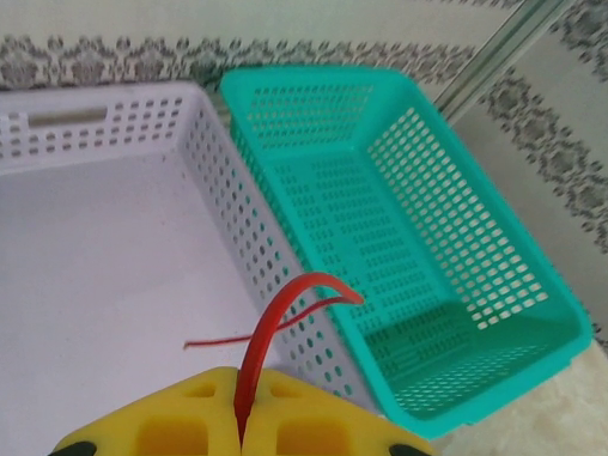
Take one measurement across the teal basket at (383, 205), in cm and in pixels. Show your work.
Actual span ≈ 35.4 cm
Edges: (301, 67), (508, 402)
Apparent span = √((508 - 301)² + (402 - 67)²) = 394 px
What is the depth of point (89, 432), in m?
0.068
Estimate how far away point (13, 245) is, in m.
0.390
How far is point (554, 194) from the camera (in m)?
0.659
